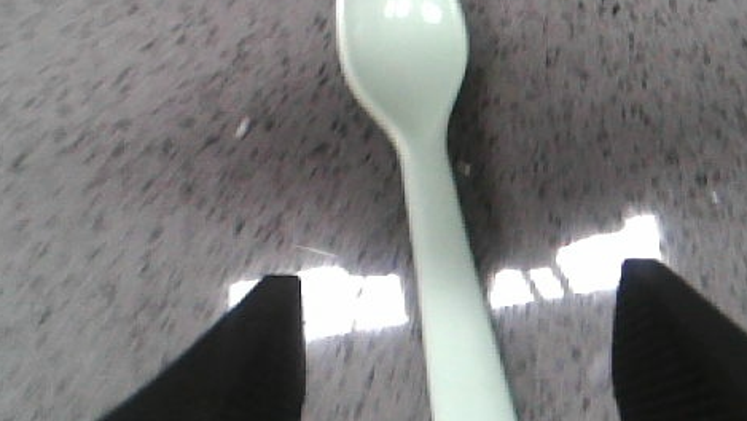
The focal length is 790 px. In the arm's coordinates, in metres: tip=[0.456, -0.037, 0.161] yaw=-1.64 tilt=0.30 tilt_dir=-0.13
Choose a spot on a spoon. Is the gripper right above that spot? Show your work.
Spoon: pixel (402, 34)
Going straight down, the gripper lands at: (443, 206)
Error right in the picture ≈ -0.011 m
Error up in the picture ≈ 0.045 m
Picture right, in the arm's axes = (cos(yaw), sin(yaw)) = (cos(-1.64), sin(-1.64)) = (-0.069, -0.998)
Picture up, in the arm's axes = (-sin(yaw), cos(yaw)) = (0.998, -0.069)
Move = error right * picture right + error up * picture up = -0.011 * (-0.069, -0.998) + 0.045 * (0.998, -0.069) = (0.046, 0.008) m
Goal = tip + move = (0.456, -0.037) + (0.046, 0.008) = (0.502, -0.029) m
Distance to move = sqrt(0.046^2 + 0.008^2) = 0.047 m
Lined up (within 0.02 m)? 0.047 >= 0.02, so no
